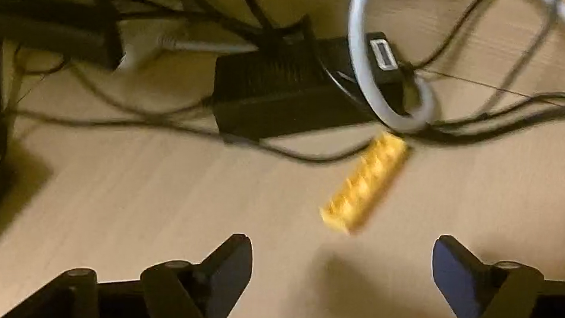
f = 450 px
required jaw opening for the yellow toy brick = 0.02 m
the yellow toy brick major axis length = 0.06 m
range the black power adapter located at (288,88) to the yellow toy brick located at (365,183) = 0.07 m
